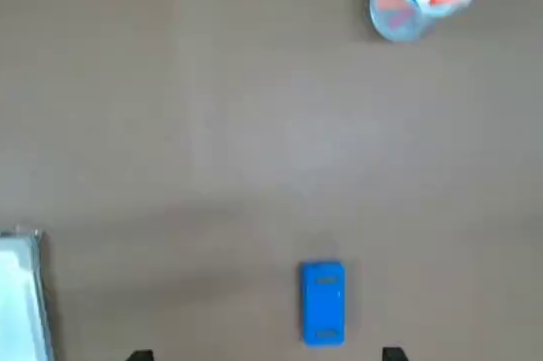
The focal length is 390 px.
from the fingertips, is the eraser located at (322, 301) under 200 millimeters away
no

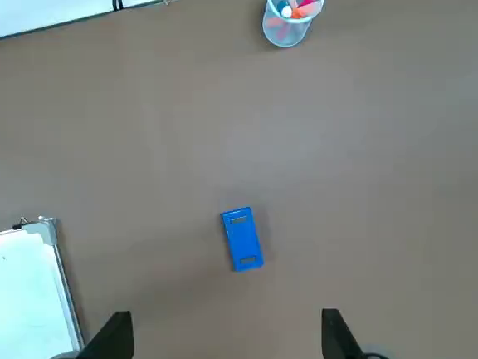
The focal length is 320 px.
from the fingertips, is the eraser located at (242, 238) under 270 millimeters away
no

